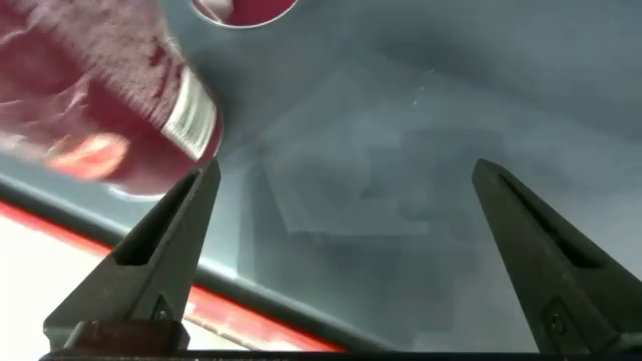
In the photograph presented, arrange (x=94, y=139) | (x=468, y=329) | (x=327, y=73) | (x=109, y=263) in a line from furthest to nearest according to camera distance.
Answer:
1. (x=327, y=73)
2. (x=468, y=329)
3. (x=94, y=139)
4. (x=109, y=263)

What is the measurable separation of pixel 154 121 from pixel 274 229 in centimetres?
6.4

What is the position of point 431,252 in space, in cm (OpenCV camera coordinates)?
(4.8, 3.1, 14.4)

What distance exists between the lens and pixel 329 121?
6.32 inches

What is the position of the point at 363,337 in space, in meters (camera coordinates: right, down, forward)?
(0.017, 0.064, 0.135)

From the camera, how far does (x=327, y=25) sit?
17.6 centimetres

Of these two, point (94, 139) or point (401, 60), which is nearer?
point (94, 139)

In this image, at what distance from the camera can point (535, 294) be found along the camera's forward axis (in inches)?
3.34

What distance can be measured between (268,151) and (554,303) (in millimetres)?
119

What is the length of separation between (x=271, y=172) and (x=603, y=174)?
0.157 meters

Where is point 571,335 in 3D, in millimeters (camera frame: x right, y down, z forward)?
(54, 34, 72)

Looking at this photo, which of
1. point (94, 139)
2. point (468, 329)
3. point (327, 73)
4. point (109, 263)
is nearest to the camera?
point (109, 263)

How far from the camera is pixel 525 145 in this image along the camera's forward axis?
0.159 meters

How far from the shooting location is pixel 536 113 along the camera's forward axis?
0.164 metres

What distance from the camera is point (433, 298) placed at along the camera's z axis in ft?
0.456

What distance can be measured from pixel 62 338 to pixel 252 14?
0.520 feet

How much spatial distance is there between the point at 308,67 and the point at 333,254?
9.4 centimetres

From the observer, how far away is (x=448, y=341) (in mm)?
135

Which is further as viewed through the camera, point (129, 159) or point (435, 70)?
point (435, 70)

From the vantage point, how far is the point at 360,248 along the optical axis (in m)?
0.144

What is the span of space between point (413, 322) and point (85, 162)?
13.5cm

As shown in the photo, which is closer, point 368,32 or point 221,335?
point 221,335

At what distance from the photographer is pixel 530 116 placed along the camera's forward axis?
16.3cm
